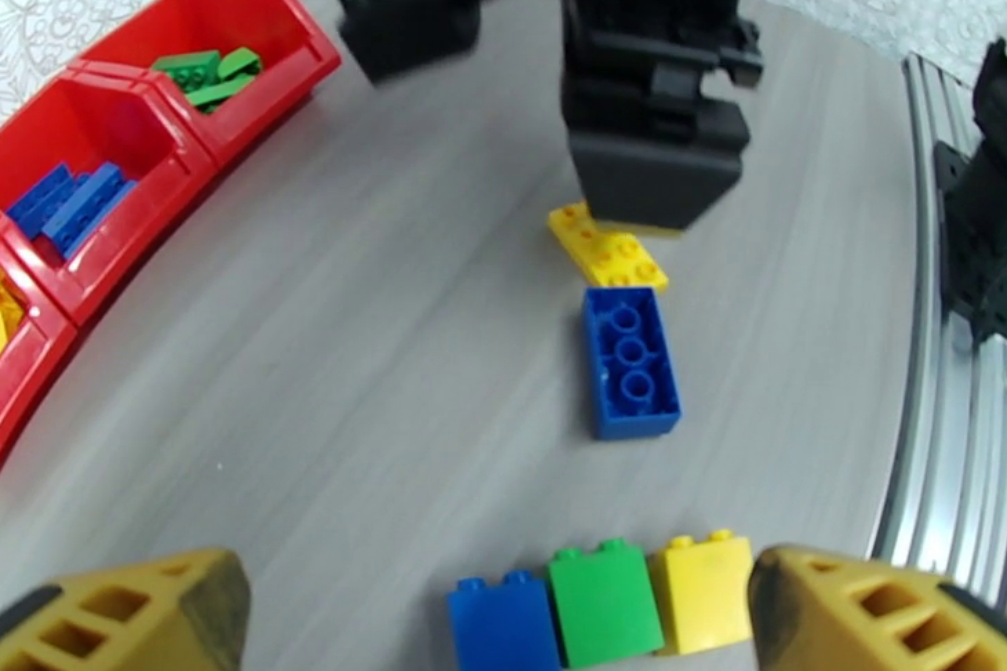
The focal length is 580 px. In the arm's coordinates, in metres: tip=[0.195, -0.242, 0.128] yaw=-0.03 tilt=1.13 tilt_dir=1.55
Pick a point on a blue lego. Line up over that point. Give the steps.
Blue lego: at (502, 628)
Where the gripper would land: (495, 637)
Error right in the image ≈ 0.003 m
Error up in the image ≈ 0.003 m
Image right, in the arm's axes = (cos(yaw), sin(yaw)) = (cos(-0.03), sin(-0.03)) = (1.000, -0.030)
Image up, in the arm's axes = (-sin(yaw), cos(yaw)) = (0.030, 1.000)
Move = error right · image right + error up · image up = 0.003 · (1.000, -0.030) + 0.003 · (0.030, 1.000) = (0.003, 0.003) m
New position = tip + move = (0.195, -0.242) + (0.003, 0.003) = (0.198, -0.239) m
Length of the move = √(0.003² + 0.003²) = 0.004 m
Lined up before the move (within 0.02 m)? 0.004 < 0.02, so yes
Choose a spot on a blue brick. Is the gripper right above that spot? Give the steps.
Blue brick: at (73, 220)
Where the gripper would land: (495, 637)
Error right in the image ≈ -0.248 m
Error up in the image ≈ 0.192 m
Image right, in the arm's axes = (cos(yaw), sin(yaw)) = (cos(-0.03), sin(-0.03)) = (1.000, -0.030)
Image up, in the arm's axes = (-sin(yaw), cos(yaw)) = (0.030, 1.000)
Move = error right · image right + error up · image up = -0.248 · (1.000, -0.030) + 0.192 · (0.030, 1.000) = (-0.242, 0.199) m
New position = tip + move = (0.195, -0.242) + (-0.242, 0.199) = (-0.047, -0.043) m
Length of the move = √((-0.242)² + 0.199²) = 0.313 m
Lined up (within 0.02 m)? 0.313 ≥ 0.02, so no
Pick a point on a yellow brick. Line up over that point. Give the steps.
Yellow brick: at (698, 579)
Where the gripper would land: (495, 637)
Error right in the image ≈ 0.070 m
Error up in the image ≈ 0.015 m
Image right, in the arm's axes = (cos(yaw), sin(yaw)) = (cos(-0.03), sin(-0.03)) = (1.000, -0.030)
Image up, in the arm's axes = (-sin(yaw), cos(yaw)) = (0.030, 1.000)
Move = error right · image right + error up · image up = 0.070 · (1.000, -0.030) + 0.015 · (0.030, 1.000) = (0.070, 0.013) m
New position = tip + move = (0.195, -0.242) + (0.070, 0.013) = (0.265, -0.229) m
Length of the move = √(0.070² + 0.013²) = 0.071 m
Lined up before the move (within 0.02 m)? 0.071 ≥ 0.02, so no
